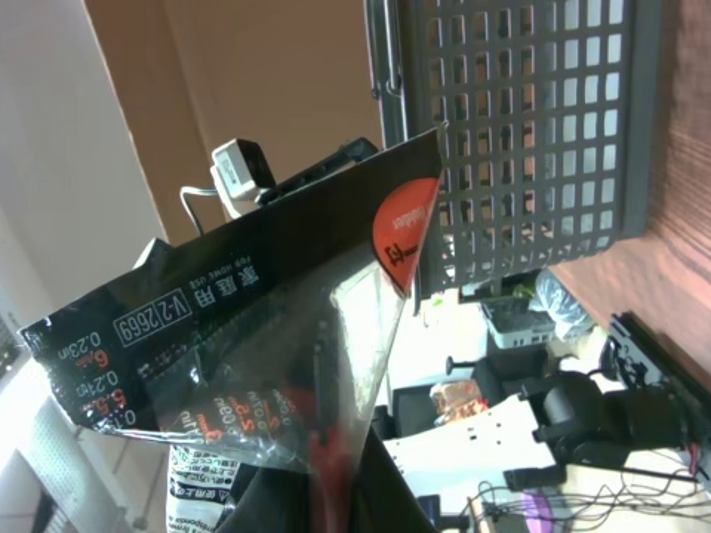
distance the surface at column 645, row 450 and the surface at column 536, row 210
Use mm. Reply in plain English.
They're about 259 mm apart.
Which is closer to the camera if you compare the surface at column 134, row 486 and the surface at column 613, row 96? Reply in plain English.
That would be the surface at column 613, row 96.
The surface at column 645, row 450: less than 290 mm from camera? (Y/N)
N
Depth of the surface at column 646, row 162 from the viewer? Use mm. Reply in plain English.
Looks like 536 mm.
How much distance separates the camera from the surface at column 536, row 210? Use mm. Reply in plain English.
537 mm or so.
What is the distance between the camera and the surface at column 508, row 145? Use mm. Reply in plain English.
Maybe 513 mm.
I'm wondering how far the surface at column 134, row 486 is from the surface at column 613, row 96. Use mm. Reply in plain English.
Close to 3912 mm.
Give the depth of the surface at column 628, row 88 relative to the camera. Use mm. Reply in plain English.
It's about 507 mm away.
